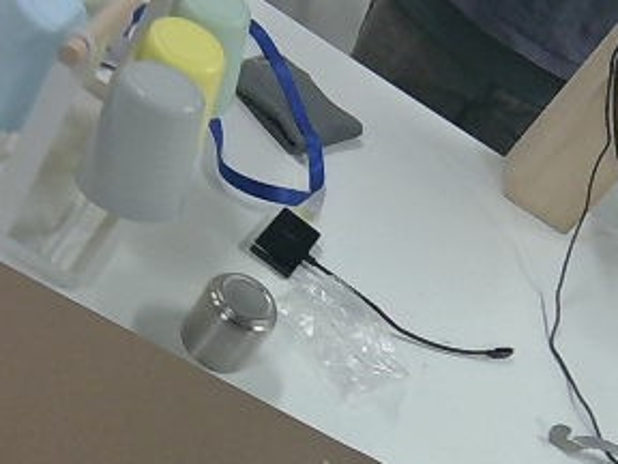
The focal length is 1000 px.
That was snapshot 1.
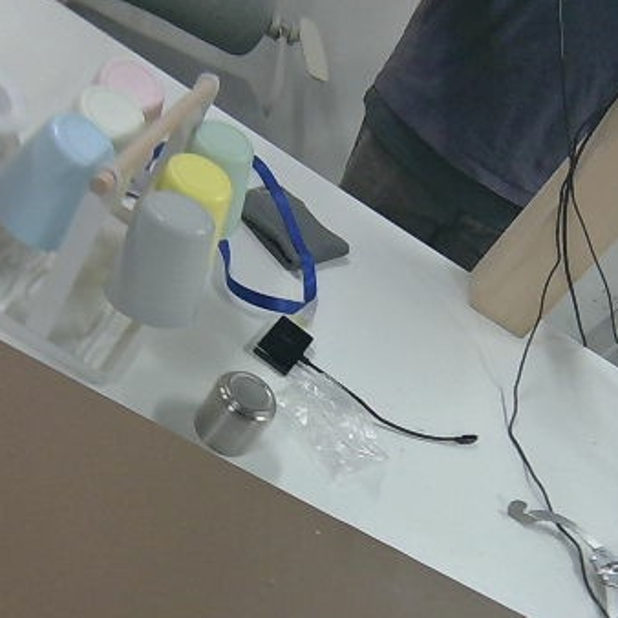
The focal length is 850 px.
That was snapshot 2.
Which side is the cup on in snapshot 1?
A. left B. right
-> A
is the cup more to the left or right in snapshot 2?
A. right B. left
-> B
